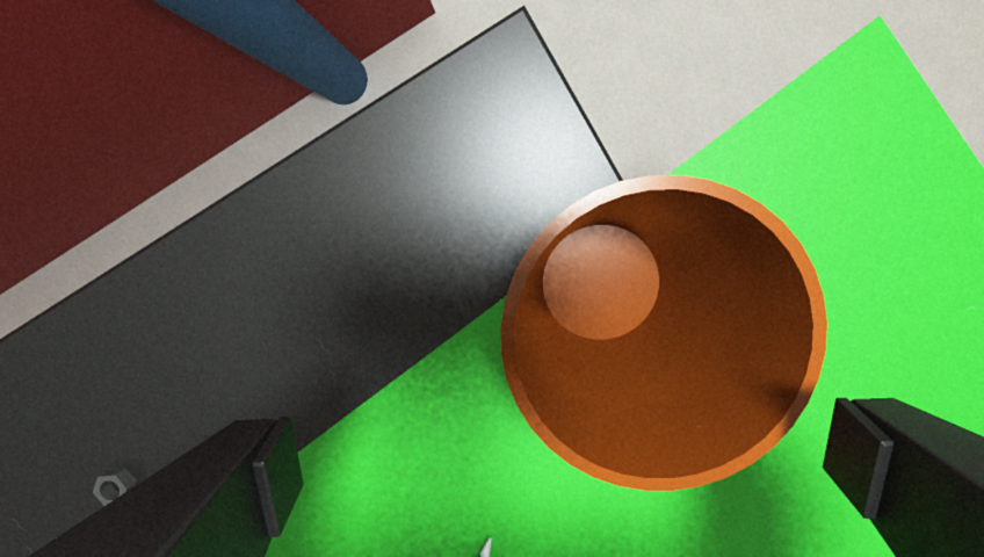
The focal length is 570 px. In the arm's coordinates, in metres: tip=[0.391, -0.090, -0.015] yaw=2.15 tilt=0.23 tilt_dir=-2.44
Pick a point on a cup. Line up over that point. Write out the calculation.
Cup: at (664, 332)
Where the gripper would land: (545, 361)
Gap right in the picture: about 0.043 m
Gap up in the picture: about 0.000 m
Picture right, in the arm's axes = (cos(yaw), sin(yaw)) = (cos(2.15), sin(2.15)) = (-0.547, 0.837)
Picture up, in the arm's axes = (-sin(yaw), cos(yaw)) = (-0.837, -0.547)
Move = gap right * picture right + gap up * picture up = 0.043 * (-0.547, 0.837) + 0.000 * (-0.837, -0.547) = (-0.024, 0.036) m
Target = tip + move = (0.391, -0.090) + (-0.024, 0.036) = (0.367, -0.054) m
Distance to move = sqrt((-0.024)^2 + 0.036^2) = 0.043 m
Already lined up (within 0.02 m)? 0.043 >= 0.02, so no
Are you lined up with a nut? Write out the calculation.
Nut: at (107, 489)
Where the gripper would land: (545, 361)
Gap right in the picture: about -0.182 m
Gap up in the picture: about -0.065 m
Picture right, in the arm's axes = (cos(yaw), sin(yaw)) = (cos(2.15), sin(2.15)) = (-0.547, 0.837)
Picture up, in the arm's axes = (-sin(yaw), cos(yaw)) = (-0.837, -0.547)
Move = gap right * picture right + gap up * picture up = -0.182 * (-0.547, 0.837) + (-0.065) * (-0.837, -0.547) = (0.154, -0.117) m
Target = tip + move = (0.391, -0.090) + (0.154, -0.117) = (0.545, -0.207) m
Distance to move = sqrt(0.154^2 + (-0.117)^2) = 0.193 m
Lined up (within 0.02 m)? 0.193 >= 0.02, so no
